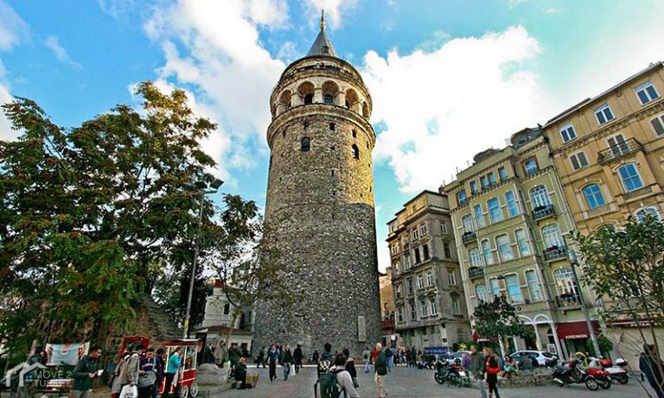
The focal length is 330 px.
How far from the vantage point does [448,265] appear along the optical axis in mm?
27047

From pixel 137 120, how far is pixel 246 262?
721 cm

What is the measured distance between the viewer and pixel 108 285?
8.90 metres

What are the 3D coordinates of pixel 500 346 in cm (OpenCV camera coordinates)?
(1020, 897, 1997)

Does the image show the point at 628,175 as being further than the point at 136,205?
Yes

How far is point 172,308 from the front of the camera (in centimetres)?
2717

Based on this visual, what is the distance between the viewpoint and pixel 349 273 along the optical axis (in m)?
21.1

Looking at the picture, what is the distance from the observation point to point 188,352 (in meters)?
8.89

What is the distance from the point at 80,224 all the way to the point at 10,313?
5169 millimetres

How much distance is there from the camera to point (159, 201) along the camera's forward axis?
11.4 meters

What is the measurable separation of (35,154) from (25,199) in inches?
52.6

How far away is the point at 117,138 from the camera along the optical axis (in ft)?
39.3

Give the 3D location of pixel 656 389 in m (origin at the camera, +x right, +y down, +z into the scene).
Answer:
(5.77, 3.40, 5.85)

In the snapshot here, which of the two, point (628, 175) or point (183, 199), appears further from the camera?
point (628, 175)

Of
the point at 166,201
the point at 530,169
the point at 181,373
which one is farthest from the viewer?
the point at 530,169

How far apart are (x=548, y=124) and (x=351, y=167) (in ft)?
44.3

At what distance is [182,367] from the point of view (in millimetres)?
8305

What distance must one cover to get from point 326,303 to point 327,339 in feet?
6.60

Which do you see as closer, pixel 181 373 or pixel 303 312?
pixel 181 373

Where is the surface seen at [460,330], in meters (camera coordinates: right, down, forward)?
(9.65, 9.88, 24.75)

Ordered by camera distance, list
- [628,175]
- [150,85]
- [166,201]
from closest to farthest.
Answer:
[166,201]
[150,85]
[628,175]

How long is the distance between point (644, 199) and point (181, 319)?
26207mm

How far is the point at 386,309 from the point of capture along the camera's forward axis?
4566cm
